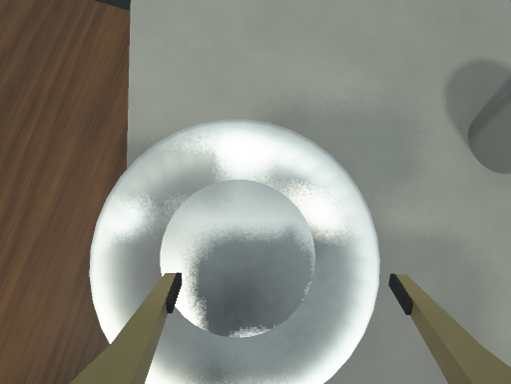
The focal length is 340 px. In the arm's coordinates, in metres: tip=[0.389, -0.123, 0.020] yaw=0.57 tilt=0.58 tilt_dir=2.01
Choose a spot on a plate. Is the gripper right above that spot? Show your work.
Plate: pixel (240, 255)
Going straight down, the gripper lands at: (256, 270)
Error right in the image ≈ -0.011 m
Error up in the image ≈ 0.011 m
Image right, in the arm's axes = (cos(yaw), sin(yaw)) = (cos(0.57), sin(0.57)) = (0.842, 0.540)
Image up, in the arm's axes = (-sin(yaw), cos(yaw)) = (-0.540, 0.842)
Move = error right × image right + error up × image up = -0.011 × (0.842, 0.540) + 0.011 × (-0.540, 0.842) = (-0.015, 0.003) m
Goal = tip + move = (0.389, -0.123) + (-0.015, 0.003) = (0.374, -0.120) m
Length of the move = √((-0.015)² + 0.003²) = 0.015 m
Lined up (within 0.02 m)? 0.015 < 0.02, so yes
